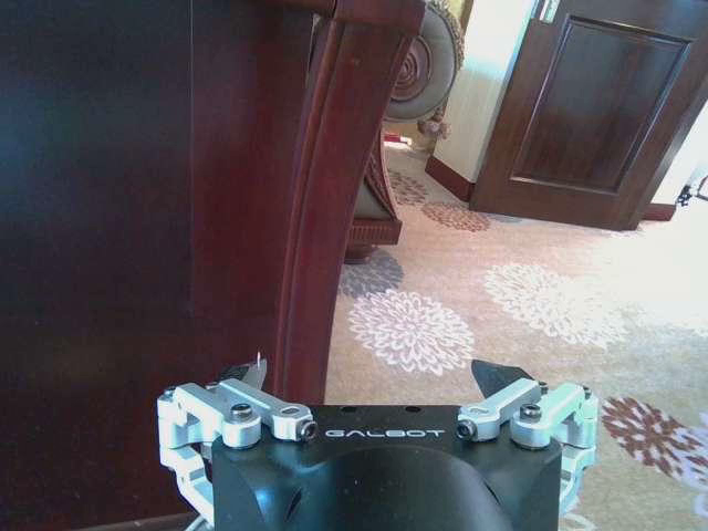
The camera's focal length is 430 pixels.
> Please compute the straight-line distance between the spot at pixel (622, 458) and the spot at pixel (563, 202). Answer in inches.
53.2 inches
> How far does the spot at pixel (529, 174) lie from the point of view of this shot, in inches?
74.1 inches
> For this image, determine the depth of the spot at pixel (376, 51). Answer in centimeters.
34.1 centimeters
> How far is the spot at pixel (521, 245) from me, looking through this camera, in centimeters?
169.4 centimeters
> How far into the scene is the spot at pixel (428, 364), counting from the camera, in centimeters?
101.1 centimeters
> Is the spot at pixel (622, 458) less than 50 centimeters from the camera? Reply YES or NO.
NO
